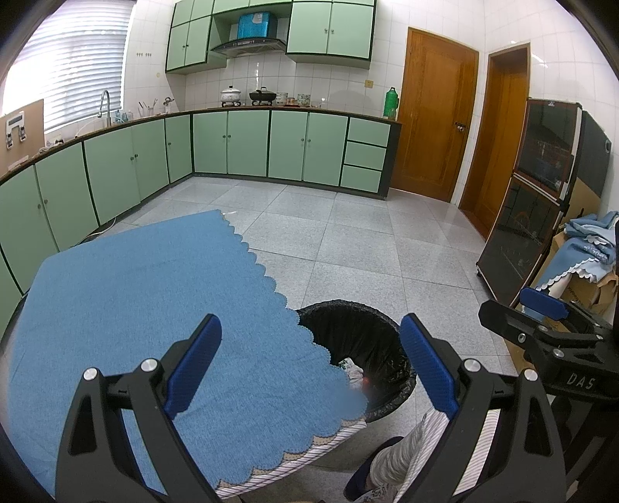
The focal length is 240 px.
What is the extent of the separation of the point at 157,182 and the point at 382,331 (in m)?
2.223

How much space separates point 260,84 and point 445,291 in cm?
274.3

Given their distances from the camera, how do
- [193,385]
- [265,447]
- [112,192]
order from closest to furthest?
[193,385]
[265,447]
[112,192]

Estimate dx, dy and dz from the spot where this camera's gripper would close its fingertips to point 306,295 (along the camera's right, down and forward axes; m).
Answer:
(-0.026, 0.153, 0.932)

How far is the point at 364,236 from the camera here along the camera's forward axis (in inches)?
61.68

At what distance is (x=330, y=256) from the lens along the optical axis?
1.336 meters

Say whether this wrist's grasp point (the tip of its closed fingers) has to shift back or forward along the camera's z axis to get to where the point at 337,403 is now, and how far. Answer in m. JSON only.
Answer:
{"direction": "forward", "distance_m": 0.077}

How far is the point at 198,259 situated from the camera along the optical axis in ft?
1.268

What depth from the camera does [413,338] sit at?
9.0 cm

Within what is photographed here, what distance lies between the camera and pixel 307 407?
0.204 metres

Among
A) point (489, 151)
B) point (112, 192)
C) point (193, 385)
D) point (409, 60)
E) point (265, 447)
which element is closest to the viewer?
point (193, 385)

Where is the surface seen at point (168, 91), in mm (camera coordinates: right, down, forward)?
(-1742, -1975, 1979)

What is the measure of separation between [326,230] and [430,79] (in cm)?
215.5

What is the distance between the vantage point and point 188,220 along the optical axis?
0.496 m

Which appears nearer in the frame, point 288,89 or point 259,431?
point 259,431

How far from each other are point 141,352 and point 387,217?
6.212 ft

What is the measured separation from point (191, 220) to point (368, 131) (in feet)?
6.095

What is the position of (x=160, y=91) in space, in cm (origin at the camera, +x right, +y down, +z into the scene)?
(-176.4, -188.8, 185.0)

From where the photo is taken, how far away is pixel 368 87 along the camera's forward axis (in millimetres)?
2050

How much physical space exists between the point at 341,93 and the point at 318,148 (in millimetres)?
823

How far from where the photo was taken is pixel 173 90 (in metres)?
2.052

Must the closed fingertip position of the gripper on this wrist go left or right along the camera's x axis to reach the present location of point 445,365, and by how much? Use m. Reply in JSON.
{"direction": "right", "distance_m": 0.048}

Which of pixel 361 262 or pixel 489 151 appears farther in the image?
pixel 489 151

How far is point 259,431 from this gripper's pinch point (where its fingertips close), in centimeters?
15.3

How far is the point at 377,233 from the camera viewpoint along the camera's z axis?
1.631 metres

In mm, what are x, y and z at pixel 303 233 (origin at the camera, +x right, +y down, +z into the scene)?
(-54, -131, 1525)

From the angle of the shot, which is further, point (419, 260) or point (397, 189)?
point (397, 189)
